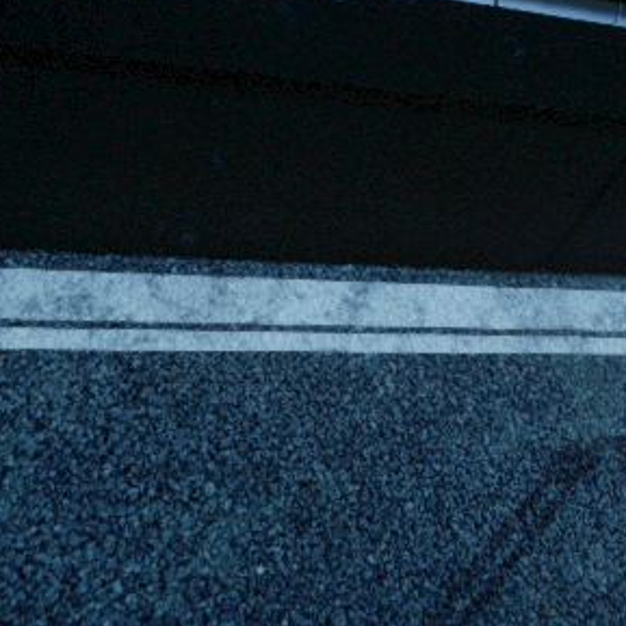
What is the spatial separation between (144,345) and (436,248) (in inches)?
103

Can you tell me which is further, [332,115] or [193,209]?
[193,209]

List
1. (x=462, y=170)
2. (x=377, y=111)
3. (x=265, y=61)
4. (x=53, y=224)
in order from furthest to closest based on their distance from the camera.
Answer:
1. (x=53, y=224)
2. (x=462, y=170)
3. (x=377, y=111)
4. (x=265, y=61)

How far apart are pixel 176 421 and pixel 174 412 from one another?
0.24 feet

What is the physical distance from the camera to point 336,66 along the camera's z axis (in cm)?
402

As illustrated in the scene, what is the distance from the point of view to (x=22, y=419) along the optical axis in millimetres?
5283

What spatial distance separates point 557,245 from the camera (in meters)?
6.35

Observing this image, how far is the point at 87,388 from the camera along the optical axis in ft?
17.9

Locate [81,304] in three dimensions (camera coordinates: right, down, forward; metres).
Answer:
(-1.79, -0.09, 5.78)

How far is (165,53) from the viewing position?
3.92 metres

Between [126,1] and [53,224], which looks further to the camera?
[53,224]

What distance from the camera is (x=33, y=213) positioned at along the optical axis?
5484 mm

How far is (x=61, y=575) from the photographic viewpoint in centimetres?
483

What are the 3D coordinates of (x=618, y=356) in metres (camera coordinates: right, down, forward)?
(2.93, 0.41, 6.32)

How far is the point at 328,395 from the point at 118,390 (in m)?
1.60

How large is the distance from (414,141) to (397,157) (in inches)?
7.6

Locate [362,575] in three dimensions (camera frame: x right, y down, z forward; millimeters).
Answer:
(386, 1871, 5067)

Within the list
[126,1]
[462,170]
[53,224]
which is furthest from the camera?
[53,224]

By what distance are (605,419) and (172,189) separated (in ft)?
13.6

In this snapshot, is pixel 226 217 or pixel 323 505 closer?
pixel 323 505

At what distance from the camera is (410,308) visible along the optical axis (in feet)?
20.4

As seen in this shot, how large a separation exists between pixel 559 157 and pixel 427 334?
1.93m

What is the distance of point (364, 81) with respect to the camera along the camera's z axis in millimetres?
4122
